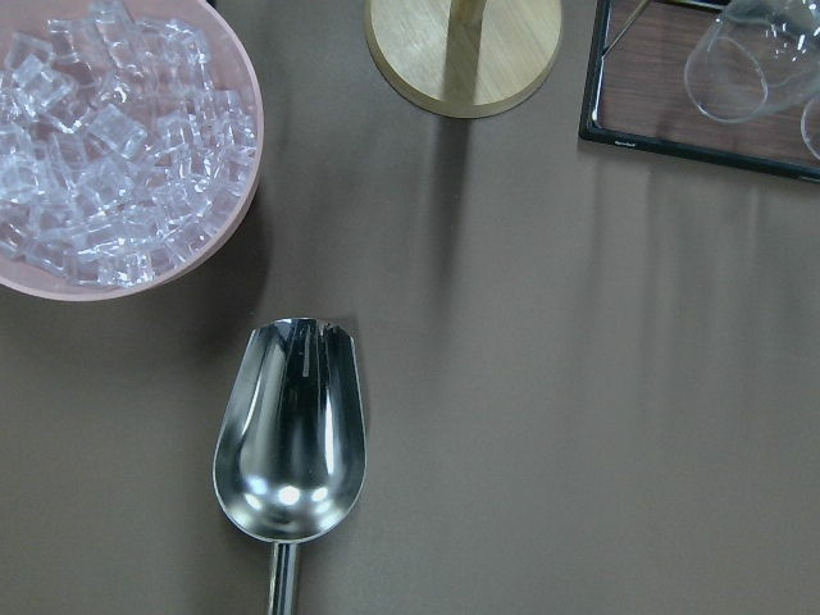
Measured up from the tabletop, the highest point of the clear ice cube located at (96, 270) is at 75 mm.
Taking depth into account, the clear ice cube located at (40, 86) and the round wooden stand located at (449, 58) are 271 mm apart.
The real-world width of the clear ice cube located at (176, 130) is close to 27 mm.
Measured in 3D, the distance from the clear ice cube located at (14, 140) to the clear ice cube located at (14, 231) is 55 mm.
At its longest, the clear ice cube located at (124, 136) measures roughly 35 mm.
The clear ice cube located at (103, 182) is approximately 32 mm in width.
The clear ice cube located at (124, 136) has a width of 23 mm.
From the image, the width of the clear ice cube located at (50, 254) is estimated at 24 mm.
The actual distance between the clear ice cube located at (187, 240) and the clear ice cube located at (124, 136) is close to 86 mm.
